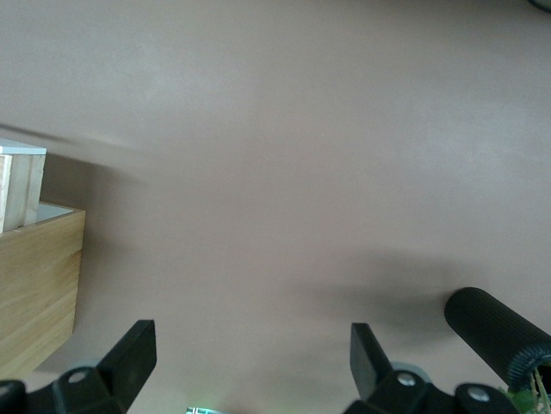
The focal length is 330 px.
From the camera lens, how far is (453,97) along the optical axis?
0.570 meters

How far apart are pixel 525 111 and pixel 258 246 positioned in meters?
0.525

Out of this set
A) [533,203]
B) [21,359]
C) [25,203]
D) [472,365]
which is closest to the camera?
[25,203]

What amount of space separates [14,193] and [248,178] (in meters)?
0.339

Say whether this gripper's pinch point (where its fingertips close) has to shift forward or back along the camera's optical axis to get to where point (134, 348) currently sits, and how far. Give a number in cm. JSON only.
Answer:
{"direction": "back", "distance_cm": 3.6}

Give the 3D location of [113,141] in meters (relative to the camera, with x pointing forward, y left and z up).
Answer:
(0.585, 0.290, 0.119)

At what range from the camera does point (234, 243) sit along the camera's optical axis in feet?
2.023

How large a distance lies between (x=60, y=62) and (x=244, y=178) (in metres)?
0.370

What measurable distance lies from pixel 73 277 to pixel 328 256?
0.472 metres

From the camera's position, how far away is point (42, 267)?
50.8cm

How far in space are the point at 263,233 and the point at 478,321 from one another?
0.387 metres

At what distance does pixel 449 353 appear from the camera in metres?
0.653

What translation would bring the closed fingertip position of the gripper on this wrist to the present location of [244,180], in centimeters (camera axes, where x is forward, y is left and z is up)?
(43.3, 4.9, 10.9)

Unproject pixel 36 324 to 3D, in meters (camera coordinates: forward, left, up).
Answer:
(0.520, 0.380, -0.183)

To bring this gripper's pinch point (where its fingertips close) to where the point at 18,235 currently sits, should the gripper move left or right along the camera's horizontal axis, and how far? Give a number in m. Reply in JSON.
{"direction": "left", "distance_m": 0.338}

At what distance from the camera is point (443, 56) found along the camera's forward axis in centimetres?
55.8

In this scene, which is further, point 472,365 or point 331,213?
point 472,365

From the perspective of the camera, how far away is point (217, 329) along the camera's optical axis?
2.118ft

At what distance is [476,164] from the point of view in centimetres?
59.0

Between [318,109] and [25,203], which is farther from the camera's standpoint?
[318,109]

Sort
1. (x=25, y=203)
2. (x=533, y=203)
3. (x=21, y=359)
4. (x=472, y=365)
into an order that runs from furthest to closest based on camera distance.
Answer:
(x=472, y=365) → (x=533, y=203) → (x=21, y=359) → (x=25, y=203)

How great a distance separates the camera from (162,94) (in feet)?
1.872

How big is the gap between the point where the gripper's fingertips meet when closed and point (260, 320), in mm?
504

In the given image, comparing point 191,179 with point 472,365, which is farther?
point 472,365

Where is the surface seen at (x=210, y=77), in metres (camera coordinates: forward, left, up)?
(0.566, 0.114, 0.223)

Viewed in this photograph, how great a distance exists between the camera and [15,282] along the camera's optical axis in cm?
45.2

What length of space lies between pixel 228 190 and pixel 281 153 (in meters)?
0.115
